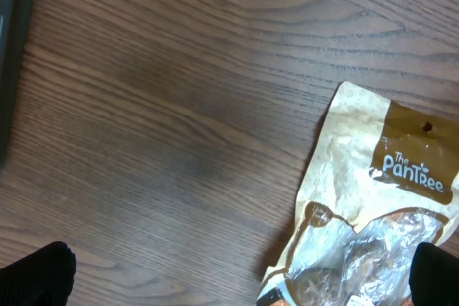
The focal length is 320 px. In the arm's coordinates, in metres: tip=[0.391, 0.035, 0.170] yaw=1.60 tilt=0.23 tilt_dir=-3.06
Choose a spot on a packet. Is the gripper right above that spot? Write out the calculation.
Packet: pixel (406, 171)
Spot straight below the gripper: (239, 140)
Offset right in the picture ≈ 0.131 m
Offset up in the picture ≈ -0.018 m
Picture right, in the arm's axes = (cos(yaw), sin(yaw)) = (cos(1.60), sin(1.60)) = (-0.029, 1.000)
Picture up, in the arm's axes = (-sin(yaw), cos(yaw)) = (-1.000, -0.029)
Move = offset right × picture right + offset up × picture up = 0.131 × (-0.029, 1.000) + (-0.018) × (-1.000, -0.029) = (0.014, 0.132) m
Goal = tip + move = (0.391, 0.035) + (0.014, 0.132) = (0.405, 0.167) m
Distance to move = √(0.014² + 0.132²) = 0.133 m
Lined up (within 0.02 m)? 0.133 ≥ 0.02, so no
